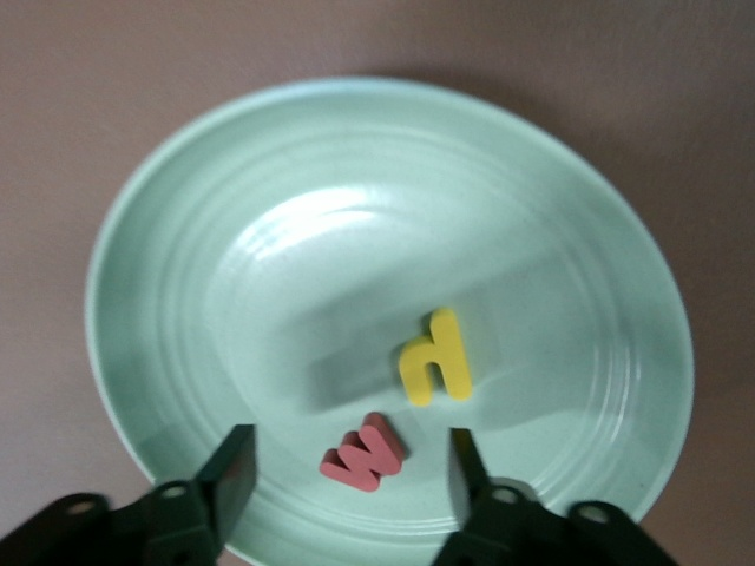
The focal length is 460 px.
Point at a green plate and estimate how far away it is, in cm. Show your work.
Position in the image: (287, 242)
Edge pixels: (96, 380), (662, 259)
Apparent size = sqrt((662 - 96)**2 + (380 - 259)**2) = 579 px
True size ~ 18.8 cm
Distance from the camera = focal length * true size / apparent size = 460 * 18.8 / 579 = 14.9 cm
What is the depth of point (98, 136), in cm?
16.3
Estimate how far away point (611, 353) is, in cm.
14.4
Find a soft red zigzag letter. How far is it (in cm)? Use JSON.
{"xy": [371, 453], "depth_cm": 18.0}
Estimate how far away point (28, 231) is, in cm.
18.4
